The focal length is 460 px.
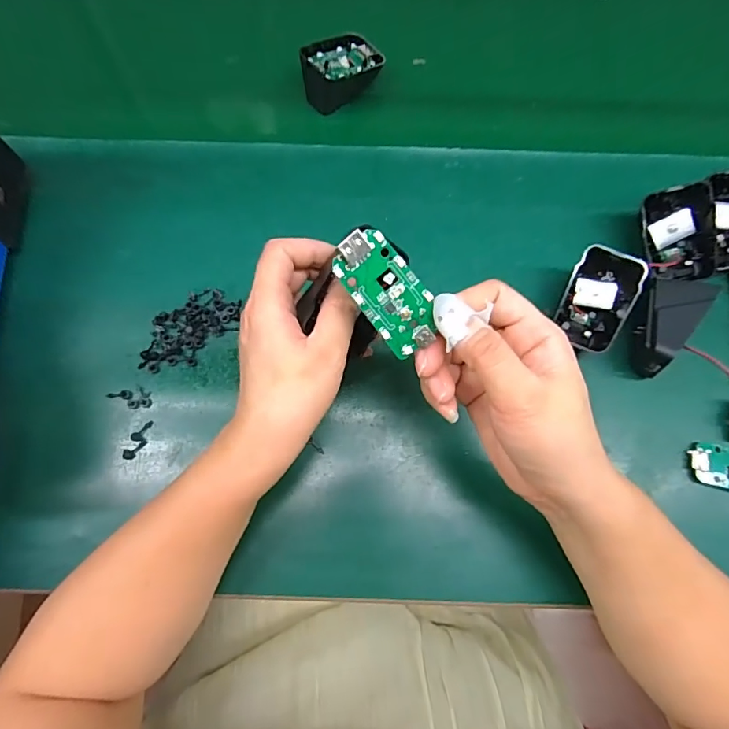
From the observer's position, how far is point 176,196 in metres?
0.360

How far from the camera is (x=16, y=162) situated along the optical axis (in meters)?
0.337

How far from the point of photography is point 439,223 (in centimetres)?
36.9

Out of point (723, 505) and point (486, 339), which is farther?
point (723, 505)

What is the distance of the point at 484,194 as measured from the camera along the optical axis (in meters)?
0.381

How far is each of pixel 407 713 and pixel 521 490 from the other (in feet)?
0.610

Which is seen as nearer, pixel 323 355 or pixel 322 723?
pixel 323 355

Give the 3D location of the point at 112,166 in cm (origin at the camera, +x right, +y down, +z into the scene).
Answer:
(-20.0, -15.7, 35.6)

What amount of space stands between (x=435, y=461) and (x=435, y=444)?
1.2cm

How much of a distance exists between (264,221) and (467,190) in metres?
0.167

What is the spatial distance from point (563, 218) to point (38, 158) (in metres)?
0.418

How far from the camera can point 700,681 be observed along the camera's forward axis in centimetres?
24.7

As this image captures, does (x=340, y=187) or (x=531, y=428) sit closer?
(x=531, y=428)

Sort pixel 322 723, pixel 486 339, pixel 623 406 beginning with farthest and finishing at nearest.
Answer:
pixel 623 406, pixel 322 723, pixel 486 339

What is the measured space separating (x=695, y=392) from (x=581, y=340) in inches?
3.61

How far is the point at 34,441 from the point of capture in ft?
1.027

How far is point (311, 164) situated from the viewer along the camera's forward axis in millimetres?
376

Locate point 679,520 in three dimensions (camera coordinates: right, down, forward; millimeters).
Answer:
(215, 108, 323)

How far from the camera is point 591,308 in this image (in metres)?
0.344

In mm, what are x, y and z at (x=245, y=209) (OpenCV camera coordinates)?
(-97, -125, 367)

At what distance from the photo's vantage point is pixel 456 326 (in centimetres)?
21.7

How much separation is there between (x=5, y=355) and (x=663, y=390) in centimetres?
48.3

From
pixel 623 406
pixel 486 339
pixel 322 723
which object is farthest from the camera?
pixel 623 406
